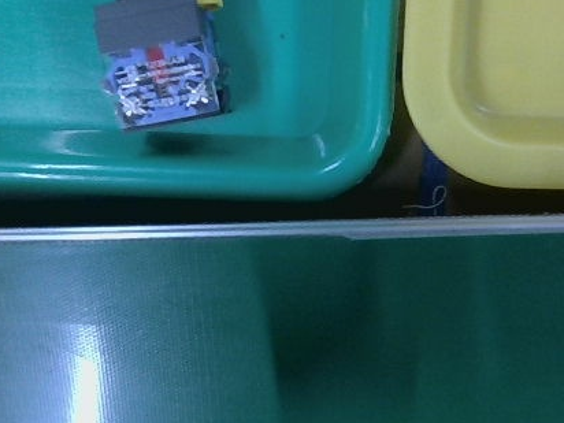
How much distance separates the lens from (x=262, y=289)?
17.0cm

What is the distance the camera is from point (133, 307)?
0.174m

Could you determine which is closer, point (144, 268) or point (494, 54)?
point (144, 268)

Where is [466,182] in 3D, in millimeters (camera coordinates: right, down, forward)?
(67, -11, 228)

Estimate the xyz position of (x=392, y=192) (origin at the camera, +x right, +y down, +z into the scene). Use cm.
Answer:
(4.0, -0.7, 23.2)

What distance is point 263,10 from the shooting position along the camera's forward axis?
22.7 cm

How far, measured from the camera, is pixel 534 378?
0.544 ft

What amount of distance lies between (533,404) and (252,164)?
11.4 cm

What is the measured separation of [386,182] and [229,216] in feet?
0.191

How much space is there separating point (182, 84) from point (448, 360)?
117 millimetres

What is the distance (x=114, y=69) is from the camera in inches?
8.14

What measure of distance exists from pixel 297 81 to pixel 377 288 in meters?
0.093

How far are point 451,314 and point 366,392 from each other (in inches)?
1.24

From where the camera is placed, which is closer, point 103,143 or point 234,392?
point 234,392

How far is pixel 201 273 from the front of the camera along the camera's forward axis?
0.561 feet

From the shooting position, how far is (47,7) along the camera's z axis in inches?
9.19

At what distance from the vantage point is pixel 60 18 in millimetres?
234

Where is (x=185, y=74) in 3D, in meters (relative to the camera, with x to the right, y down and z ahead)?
(-0.030, -0.043, 0.206)

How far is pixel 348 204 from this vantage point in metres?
0.232

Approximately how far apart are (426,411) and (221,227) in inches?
2.97

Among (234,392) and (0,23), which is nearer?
(234,392)
